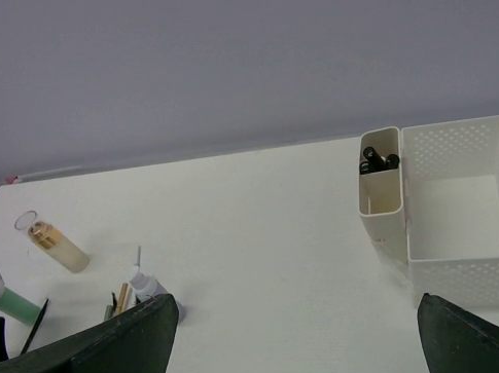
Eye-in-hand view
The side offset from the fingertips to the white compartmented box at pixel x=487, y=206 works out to 24.4 centimeters to the right.
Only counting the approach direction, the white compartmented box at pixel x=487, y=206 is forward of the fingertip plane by 29.6 centimeters.
